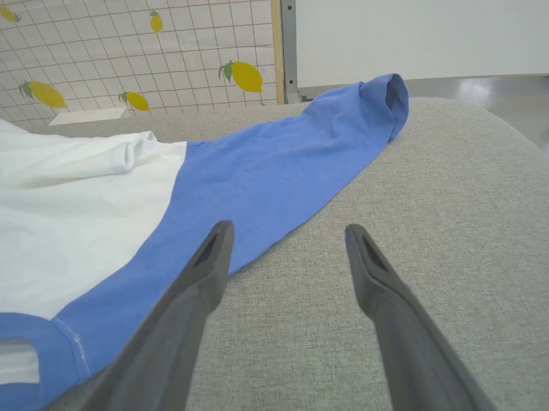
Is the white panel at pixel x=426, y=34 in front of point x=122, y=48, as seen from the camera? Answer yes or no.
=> no
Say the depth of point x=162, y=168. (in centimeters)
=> 24.3cm
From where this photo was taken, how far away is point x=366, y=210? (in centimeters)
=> 21.9cm
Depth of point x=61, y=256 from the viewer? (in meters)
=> 0.197m
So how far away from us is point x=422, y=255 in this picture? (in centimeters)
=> 19.3cm
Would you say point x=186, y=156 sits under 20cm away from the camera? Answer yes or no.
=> no
